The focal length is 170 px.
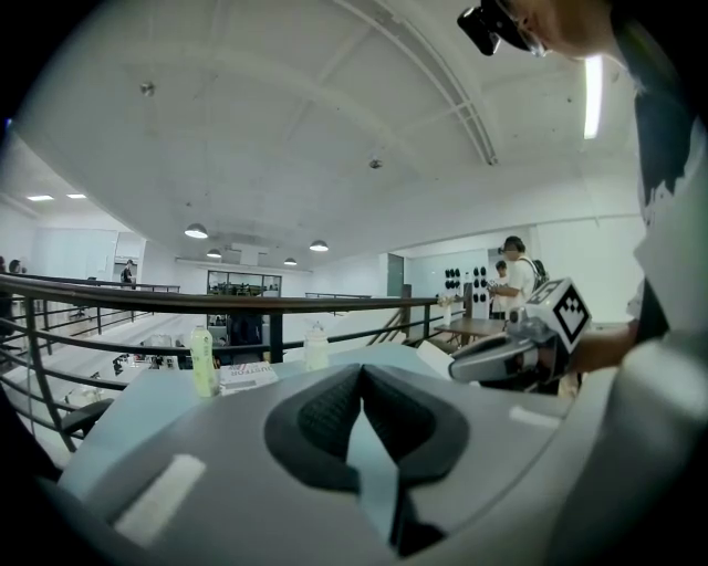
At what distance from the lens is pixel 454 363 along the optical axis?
17.3cm

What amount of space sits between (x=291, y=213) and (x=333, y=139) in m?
2.566

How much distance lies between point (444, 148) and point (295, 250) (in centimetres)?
537.4

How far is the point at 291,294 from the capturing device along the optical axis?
5587mm

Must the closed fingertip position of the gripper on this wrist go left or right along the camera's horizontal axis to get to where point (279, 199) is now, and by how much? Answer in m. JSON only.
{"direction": "left", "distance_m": 1.965}

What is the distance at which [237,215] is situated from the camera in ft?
12.761

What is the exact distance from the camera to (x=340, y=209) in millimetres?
4375

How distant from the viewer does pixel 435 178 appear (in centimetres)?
312.0

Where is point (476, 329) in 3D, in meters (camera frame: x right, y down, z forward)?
(1.142, 0.462, 1.400)

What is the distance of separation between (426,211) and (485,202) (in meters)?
1.205

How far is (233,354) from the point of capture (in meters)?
0.604

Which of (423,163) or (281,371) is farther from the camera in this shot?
(423,163)

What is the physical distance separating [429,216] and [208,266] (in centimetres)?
688.1

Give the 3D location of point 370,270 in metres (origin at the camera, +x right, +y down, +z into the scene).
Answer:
(0.332, -0.353, 4.765)

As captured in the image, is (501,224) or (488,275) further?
(488,275)

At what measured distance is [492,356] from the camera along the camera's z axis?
0.146 meters

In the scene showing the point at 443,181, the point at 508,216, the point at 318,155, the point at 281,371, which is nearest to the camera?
the point at 281,371

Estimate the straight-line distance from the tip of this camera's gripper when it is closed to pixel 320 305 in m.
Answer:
0.749

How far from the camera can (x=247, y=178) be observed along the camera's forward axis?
2780 millimetres

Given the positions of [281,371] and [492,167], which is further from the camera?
[492,167]

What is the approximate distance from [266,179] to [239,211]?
5.090 ft

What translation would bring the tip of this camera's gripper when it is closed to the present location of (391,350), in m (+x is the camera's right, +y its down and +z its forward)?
(0.171, 0.324, 0.763)

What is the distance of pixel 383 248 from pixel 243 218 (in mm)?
4052

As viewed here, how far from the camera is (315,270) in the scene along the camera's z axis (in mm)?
5957

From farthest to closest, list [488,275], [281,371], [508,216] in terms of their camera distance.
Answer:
[488,275] > [508,216] > [281,371]

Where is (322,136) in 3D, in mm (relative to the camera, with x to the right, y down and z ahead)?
(-585, -2383, 2181)

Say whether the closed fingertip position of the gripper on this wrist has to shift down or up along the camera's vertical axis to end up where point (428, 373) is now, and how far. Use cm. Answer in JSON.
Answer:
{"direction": "down", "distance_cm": 30.9}
